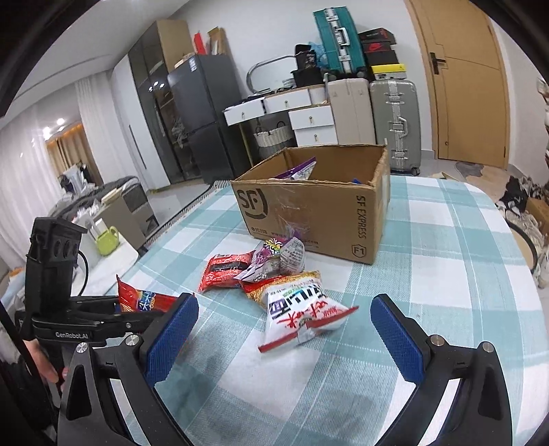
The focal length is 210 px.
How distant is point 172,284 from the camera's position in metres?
0.29

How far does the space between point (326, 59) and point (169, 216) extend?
200.7 centimetres

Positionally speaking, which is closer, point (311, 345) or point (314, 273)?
point (311, 345)

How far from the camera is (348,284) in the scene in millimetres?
221

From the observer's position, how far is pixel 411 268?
0.21 meters

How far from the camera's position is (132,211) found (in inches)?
58.21

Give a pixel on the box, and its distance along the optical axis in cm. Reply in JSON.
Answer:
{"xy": [308, 206], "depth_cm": 22.9}

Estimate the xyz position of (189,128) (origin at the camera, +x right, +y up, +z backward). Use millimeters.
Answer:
(-1027, 1185, -1909)

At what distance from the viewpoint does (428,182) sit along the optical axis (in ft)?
1.18

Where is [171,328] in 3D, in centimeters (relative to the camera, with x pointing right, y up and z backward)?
(-5.0, -4.0, -7.7)

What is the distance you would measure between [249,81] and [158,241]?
2129mm

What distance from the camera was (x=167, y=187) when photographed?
2.82 m

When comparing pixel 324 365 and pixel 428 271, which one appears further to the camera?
pixel 428 271

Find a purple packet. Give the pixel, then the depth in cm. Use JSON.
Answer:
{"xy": [298, 170], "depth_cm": 27.8}

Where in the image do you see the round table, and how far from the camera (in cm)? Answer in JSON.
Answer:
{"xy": [445, 274], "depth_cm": 18.7}

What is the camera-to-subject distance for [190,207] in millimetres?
1866

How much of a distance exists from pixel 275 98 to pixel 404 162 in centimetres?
111.0

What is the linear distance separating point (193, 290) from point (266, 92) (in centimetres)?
204.9

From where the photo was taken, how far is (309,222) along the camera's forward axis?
24.3 cm

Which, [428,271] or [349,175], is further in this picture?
[349,175]
